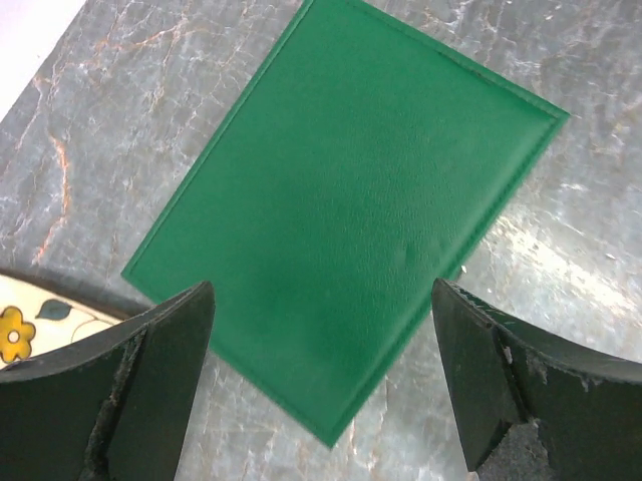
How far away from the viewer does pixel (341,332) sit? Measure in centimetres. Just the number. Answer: 22.5
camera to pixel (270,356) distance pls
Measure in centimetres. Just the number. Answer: 23.0
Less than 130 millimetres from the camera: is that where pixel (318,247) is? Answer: no
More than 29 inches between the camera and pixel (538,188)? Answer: no
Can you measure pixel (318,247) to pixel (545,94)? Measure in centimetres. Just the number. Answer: 22.2
